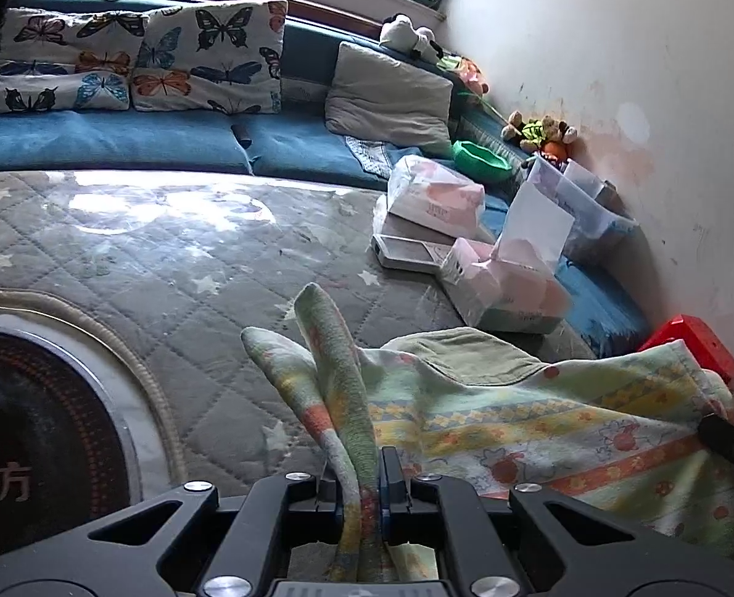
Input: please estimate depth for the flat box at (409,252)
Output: 0.49 meters
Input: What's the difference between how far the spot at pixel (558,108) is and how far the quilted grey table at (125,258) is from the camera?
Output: 1.58 meters
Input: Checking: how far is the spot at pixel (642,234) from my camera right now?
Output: 1.59 meters
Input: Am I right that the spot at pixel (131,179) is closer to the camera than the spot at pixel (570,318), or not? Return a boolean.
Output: true
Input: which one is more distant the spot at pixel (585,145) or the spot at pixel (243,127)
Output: the spot at pixel (585,145)
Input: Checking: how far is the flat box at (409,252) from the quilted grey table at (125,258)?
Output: 0.28 meters
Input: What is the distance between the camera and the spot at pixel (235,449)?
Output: 0.25 meters
